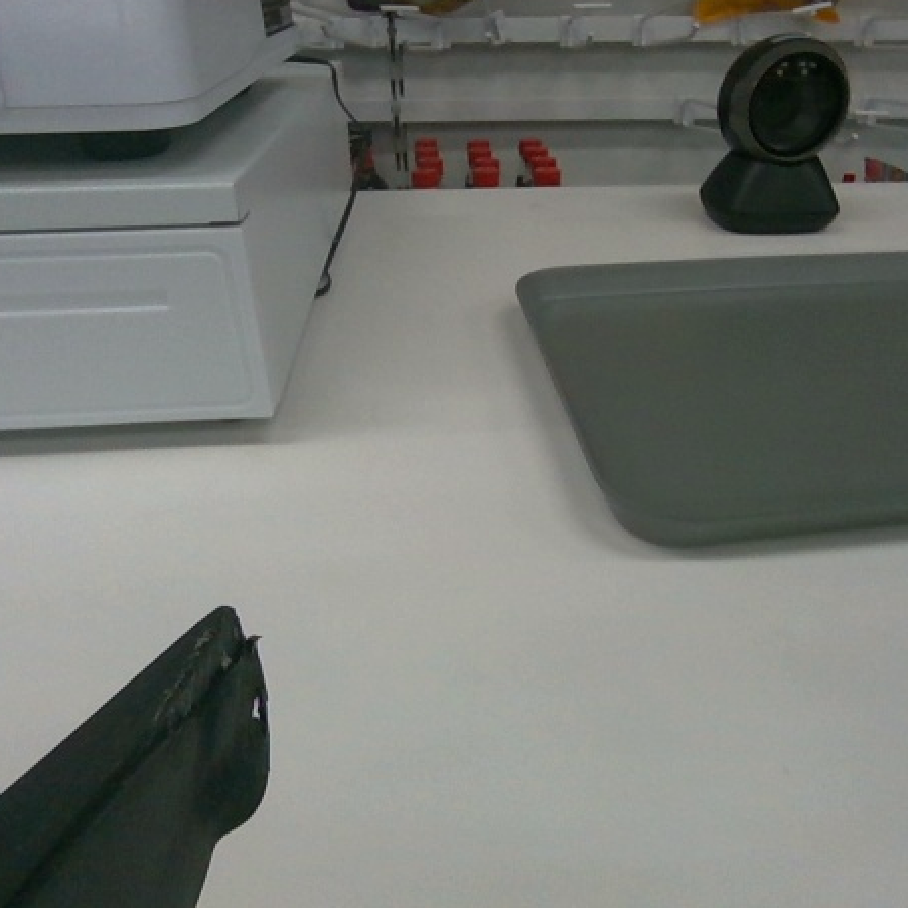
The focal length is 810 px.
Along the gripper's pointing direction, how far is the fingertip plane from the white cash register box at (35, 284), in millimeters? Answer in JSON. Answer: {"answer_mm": 221}
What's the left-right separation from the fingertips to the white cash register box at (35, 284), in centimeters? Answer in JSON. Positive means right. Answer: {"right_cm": -18.4}
